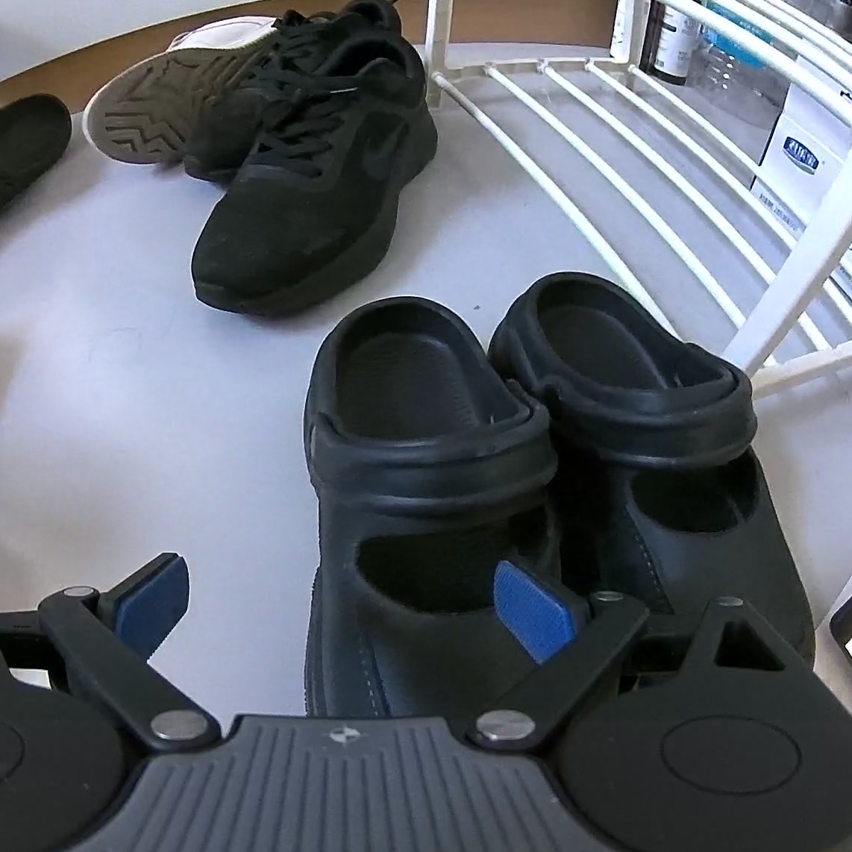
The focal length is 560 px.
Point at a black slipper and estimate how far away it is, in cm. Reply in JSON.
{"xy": [428, 456], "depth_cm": 18.0}
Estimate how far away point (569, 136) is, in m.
0.389
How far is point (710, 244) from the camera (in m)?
0.371
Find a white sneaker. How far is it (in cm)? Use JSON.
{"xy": [142, 117], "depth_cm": 41.9}
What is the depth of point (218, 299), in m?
0.325
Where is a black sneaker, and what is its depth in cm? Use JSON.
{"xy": [304, 221], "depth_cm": 32.7}
